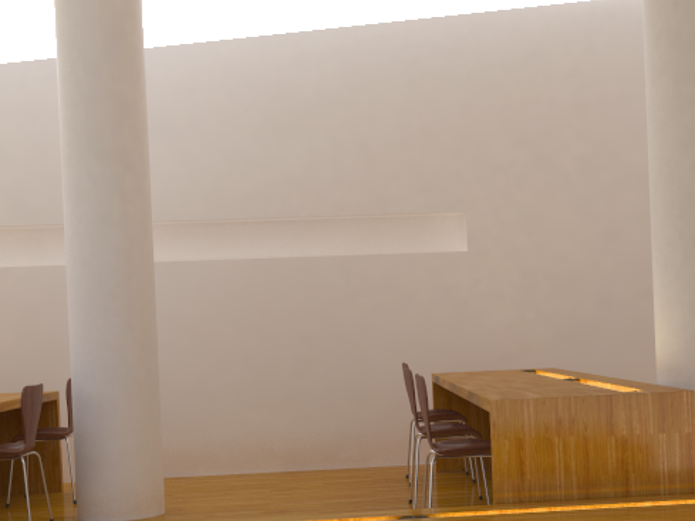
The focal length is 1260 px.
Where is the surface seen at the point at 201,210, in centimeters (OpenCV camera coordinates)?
(-93, -31, 824)

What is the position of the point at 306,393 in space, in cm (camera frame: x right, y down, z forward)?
(-26, 86, 817)

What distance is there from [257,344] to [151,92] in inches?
68.3

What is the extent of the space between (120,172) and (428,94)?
8.54 ft

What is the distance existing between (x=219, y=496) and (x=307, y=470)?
1.20m

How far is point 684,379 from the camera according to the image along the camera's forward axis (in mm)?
5013

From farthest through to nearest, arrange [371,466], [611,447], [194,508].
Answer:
1. [371,466]
2. [194,508]
3. [611,447]

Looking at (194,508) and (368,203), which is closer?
(194,508)

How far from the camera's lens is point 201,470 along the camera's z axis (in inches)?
320

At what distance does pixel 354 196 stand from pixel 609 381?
303 cm

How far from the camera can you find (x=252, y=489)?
7283 millimetres

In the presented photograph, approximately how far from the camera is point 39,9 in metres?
8.43

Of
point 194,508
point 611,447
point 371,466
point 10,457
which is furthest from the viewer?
point 371,466

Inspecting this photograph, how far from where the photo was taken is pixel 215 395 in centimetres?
817

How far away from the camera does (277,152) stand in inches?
325

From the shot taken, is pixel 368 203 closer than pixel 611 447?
No

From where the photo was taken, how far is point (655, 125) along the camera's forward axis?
5160 millimetres

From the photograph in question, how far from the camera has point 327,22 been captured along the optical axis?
843 centimetres

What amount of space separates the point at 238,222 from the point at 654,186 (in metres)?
3.83

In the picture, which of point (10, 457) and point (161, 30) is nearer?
point (10, 457)

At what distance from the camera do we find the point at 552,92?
8.28 m

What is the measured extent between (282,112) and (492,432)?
417 cm

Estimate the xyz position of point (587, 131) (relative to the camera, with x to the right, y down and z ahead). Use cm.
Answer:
(158, -85, 827)
